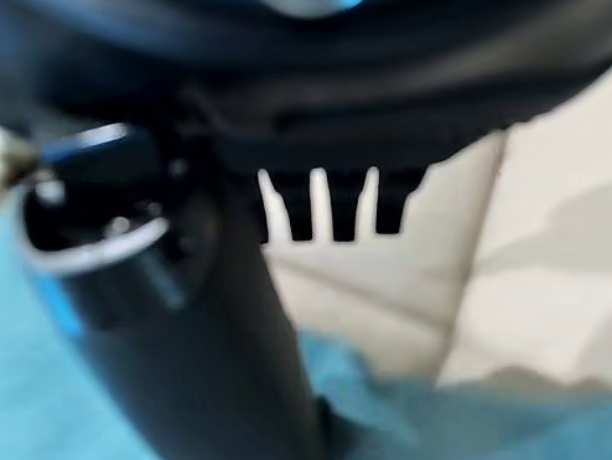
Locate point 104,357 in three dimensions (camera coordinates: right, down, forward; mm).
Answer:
(-34, 22, 66)

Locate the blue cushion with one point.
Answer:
(538, 456)

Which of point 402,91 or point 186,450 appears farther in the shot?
point 186,450

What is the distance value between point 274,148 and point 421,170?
0.134 ft

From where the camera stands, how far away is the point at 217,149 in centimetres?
6.4

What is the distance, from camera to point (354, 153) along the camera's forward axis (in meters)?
0.065

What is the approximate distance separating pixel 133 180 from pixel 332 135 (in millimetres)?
31

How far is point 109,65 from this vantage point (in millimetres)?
51

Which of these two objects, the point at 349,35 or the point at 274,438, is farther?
the point at 274,438

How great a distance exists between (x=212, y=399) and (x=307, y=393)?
3.3 cm

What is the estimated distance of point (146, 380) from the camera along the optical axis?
6.9cm

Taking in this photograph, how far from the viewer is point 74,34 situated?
48mm

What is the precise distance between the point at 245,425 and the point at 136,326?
39 mm

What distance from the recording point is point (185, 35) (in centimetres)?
4.7

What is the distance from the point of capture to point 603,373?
15.7cm

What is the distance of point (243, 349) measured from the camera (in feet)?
0.241

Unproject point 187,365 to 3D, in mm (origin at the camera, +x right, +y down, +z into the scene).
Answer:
(-21, 24, 69)
